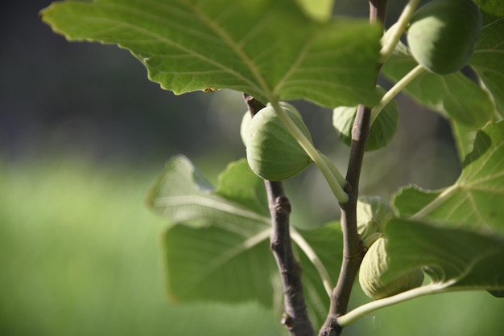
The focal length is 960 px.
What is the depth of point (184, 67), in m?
0.43
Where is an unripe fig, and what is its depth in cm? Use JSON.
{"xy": [275, 145], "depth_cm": 44.4}
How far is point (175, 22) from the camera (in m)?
0.40
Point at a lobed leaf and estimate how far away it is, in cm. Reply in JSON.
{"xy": [229, 238], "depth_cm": 60.2}
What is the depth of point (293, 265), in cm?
50.0
